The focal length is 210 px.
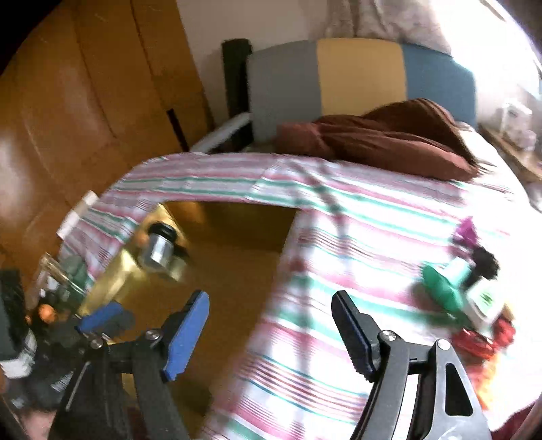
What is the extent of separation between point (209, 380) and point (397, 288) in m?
0.238

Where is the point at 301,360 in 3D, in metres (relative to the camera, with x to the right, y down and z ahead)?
(0.031, 0.121, 0.175)

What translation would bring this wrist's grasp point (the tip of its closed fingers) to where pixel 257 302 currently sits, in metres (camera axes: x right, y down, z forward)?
(-0.015, 0.041, 0.107)

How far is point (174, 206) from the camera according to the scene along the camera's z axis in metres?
0.353

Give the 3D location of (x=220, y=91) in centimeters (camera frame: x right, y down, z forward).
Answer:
(-33.8, -99.7, 115.2)

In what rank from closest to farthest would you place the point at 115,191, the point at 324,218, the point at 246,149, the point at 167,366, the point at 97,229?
the point at 167,366 < the point at 324,218 < the point at 97,229 < the point at 115,191 < the point at 246,149

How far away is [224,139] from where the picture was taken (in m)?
0.821

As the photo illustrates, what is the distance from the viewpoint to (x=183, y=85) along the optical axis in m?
1.004

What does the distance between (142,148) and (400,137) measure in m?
1.145

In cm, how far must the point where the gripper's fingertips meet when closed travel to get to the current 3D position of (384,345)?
7.8

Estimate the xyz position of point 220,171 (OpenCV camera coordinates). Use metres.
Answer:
(-0.120, -0.160, 0.483)

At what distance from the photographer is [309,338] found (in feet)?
0.618

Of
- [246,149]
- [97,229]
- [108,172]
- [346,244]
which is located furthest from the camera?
[246,149]

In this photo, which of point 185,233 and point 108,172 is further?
point 108,172

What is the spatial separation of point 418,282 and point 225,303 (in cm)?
24.3

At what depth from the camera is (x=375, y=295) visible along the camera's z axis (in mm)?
210

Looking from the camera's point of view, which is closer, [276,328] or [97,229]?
[276,328]

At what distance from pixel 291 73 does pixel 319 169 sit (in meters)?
0.687

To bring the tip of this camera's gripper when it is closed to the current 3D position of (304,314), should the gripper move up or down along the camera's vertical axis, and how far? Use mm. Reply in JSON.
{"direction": "down", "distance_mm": 46}

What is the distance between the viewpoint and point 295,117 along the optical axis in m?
0.852

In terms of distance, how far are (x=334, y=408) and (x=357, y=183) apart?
1.140ft

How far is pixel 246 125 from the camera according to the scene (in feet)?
3.213

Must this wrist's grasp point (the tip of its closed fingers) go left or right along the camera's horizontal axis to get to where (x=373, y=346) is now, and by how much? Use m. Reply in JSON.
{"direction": "right", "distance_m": 0.039}

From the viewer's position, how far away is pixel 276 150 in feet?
1.615

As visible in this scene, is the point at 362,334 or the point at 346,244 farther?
the point at 346,244

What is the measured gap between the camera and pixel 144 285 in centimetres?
28.7

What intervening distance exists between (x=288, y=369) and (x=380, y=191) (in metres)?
0.314
